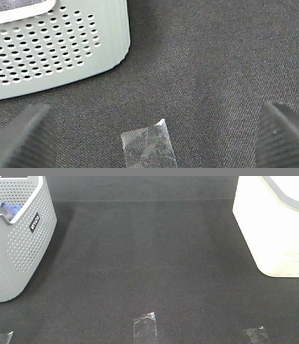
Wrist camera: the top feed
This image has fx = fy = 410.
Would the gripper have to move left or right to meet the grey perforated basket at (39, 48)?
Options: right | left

left

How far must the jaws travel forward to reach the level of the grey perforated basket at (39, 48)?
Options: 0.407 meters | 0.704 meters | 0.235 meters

0.235 meters

